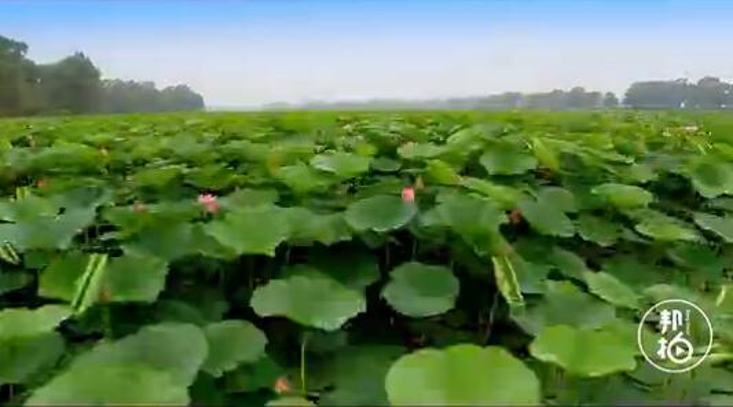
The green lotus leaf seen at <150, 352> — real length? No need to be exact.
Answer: ~45 cm
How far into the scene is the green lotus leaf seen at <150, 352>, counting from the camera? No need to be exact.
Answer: ~321 cm
